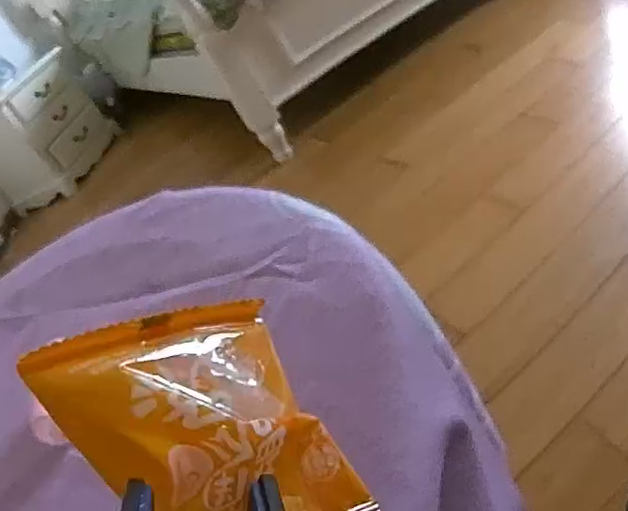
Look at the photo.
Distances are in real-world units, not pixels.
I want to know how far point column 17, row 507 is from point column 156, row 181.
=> approximately 1.98 meters
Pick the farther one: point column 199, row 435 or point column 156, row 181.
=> point column 156, row 181
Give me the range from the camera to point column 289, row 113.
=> approximately 2.05 meters
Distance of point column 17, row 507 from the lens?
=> approximately 0.28 meters
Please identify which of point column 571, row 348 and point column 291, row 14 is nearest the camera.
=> point column 571, row 348
